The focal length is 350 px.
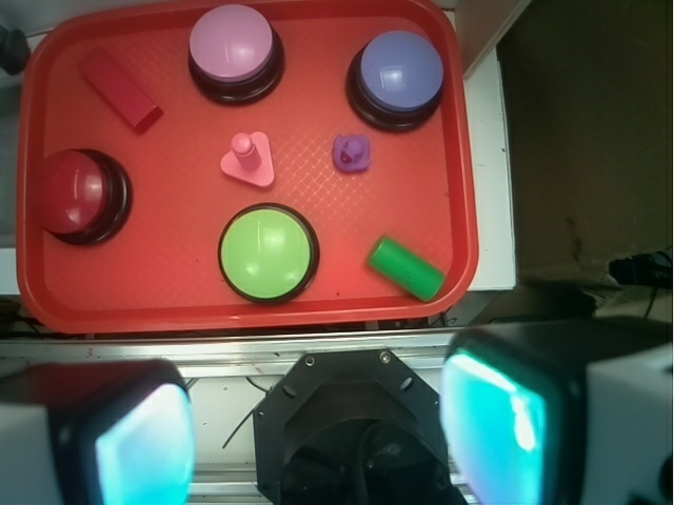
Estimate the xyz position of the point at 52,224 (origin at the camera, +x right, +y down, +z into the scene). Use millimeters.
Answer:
(-225, -28, 277)

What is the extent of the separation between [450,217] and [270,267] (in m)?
0.166

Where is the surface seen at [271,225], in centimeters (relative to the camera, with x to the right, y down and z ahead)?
(-3.8, -2.5, 27.3)

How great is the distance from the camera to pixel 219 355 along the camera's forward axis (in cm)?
29.6

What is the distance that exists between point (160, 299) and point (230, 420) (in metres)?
0.124

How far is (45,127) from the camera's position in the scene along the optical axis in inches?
12.05

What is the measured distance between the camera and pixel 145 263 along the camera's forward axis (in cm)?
30.2

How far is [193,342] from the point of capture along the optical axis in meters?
0.297

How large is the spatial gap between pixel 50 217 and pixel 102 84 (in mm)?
132

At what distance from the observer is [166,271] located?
302 mm

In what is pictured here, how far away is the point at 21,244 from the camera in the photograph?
287mm

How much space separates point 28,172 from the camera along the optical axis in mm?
291

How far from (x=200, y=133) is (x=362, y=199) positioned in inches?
6.20

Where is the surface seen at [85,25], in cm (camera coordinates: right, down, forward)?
(-22.4, -22.2, 30.2)

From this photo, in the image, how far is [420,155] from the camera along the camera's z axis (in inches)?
12.22

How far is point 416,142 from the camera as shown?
311 mm

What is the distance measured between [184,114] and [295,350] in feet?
0.768

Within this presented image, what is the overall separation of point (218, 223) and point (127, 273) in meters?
0.092
